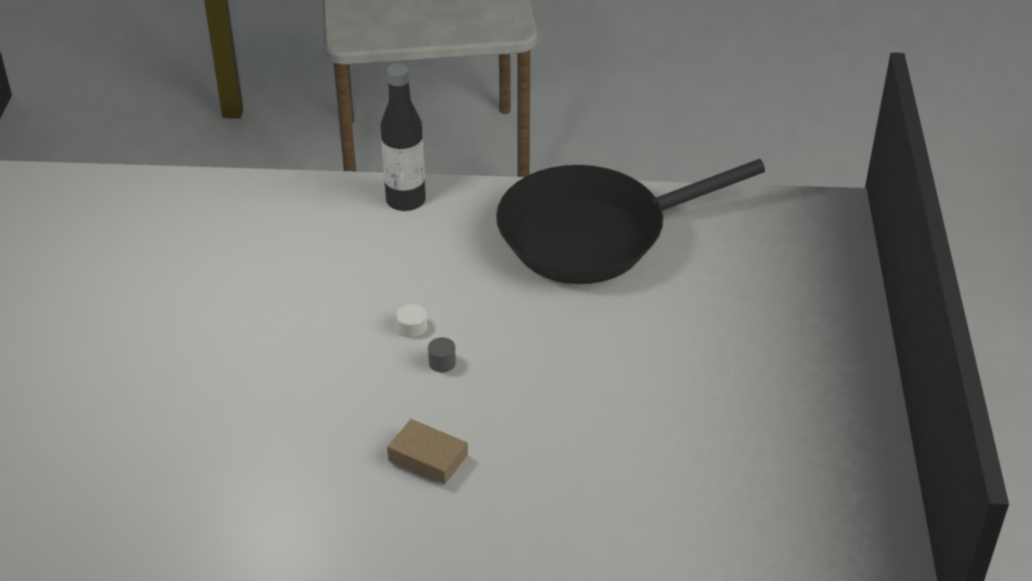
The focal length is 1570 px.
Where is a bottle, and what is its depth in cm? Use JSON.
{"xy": [402, 145], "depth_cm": 225.1}
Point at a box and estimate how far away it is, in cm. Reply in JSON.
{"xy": [427, 451], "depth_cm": 194.9}
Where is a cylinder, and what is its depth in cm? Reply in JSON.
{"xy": [411, 320], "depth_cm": 212.2}
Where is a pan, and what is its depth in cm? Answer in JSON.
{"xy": [592, 219], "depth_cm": 231.3}
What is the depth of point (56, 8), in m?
4.17
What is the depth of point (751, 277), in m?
2.22
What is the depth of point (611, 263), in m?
2.24
